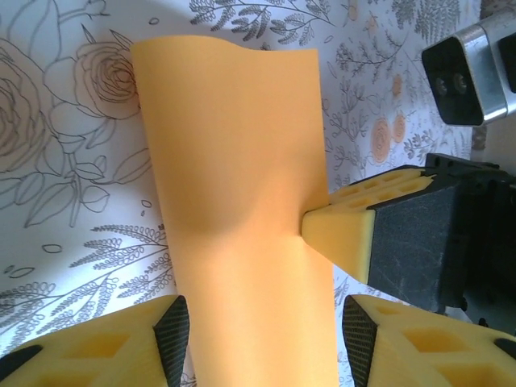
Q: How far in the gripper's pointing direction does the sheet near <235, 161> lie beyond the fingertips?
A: Around 1.8 in
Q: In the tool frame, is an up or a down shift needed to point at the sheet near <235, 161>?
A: Up
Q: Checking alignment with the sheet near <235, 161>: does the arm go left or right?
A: Left
